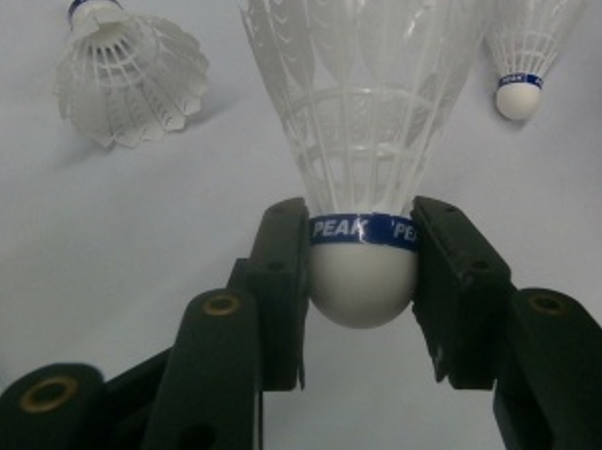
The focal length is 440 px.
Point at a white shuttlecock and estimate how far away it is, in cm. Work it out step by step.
Pixel: (130, 81)
Edge pixels: (67, 51), (195, 111)
Span in the image = sqrt((195 - 67)**2 + (111 - 51)**2) = 141 px
Actual span ~ 6.2 cm
Distance = focal length * actual span / span in the image = 440 * 6.2 / 141 = 19.3 cm
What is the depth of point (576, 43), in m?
0.333
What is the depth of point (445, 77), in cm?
7.9
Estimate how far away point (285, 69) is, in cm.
8.1
